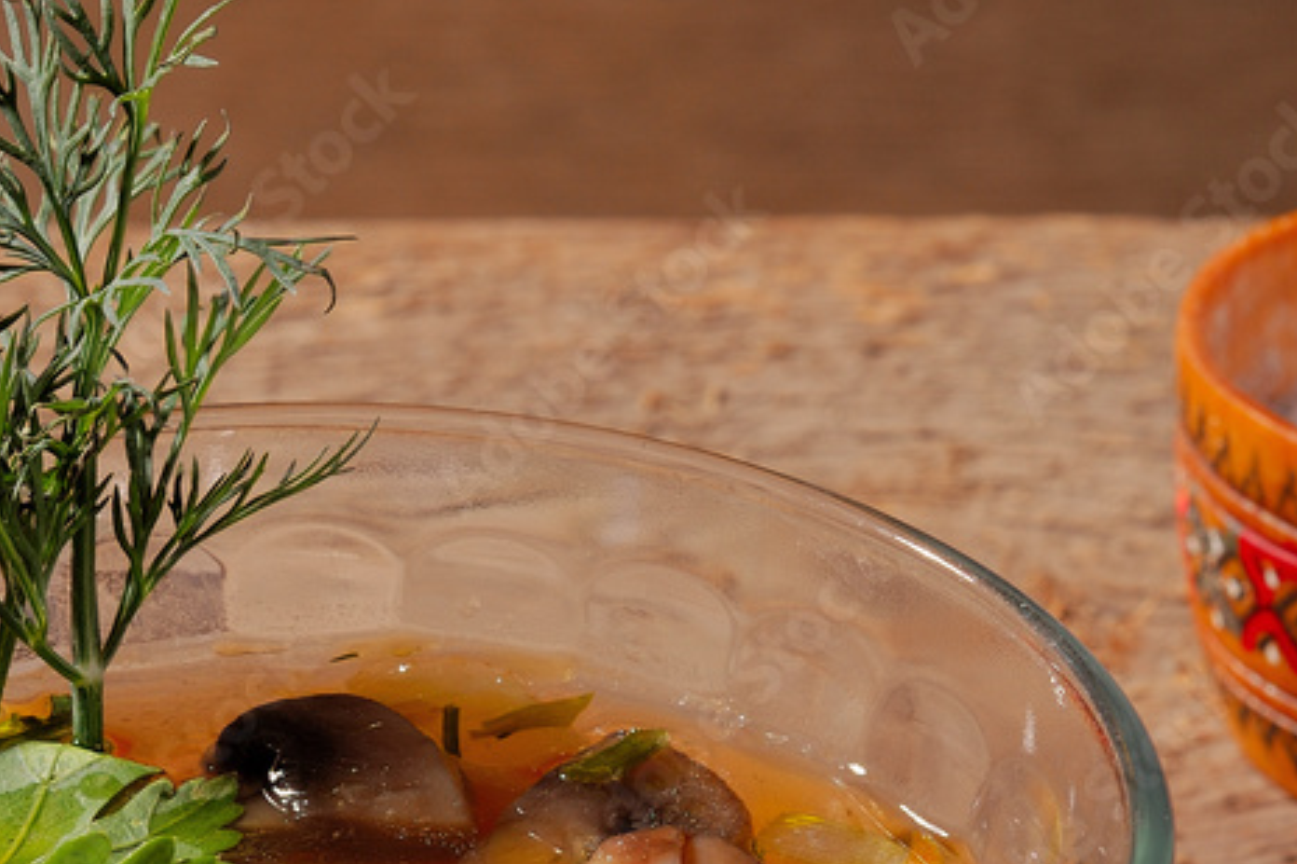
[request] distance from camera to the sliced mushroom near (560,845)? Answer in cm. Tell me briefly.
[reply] Roughly 34.1 cm from the viewpoint.
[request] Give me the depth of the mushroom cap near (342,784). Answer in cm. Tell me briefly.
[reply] Looks like 34.5 cm.
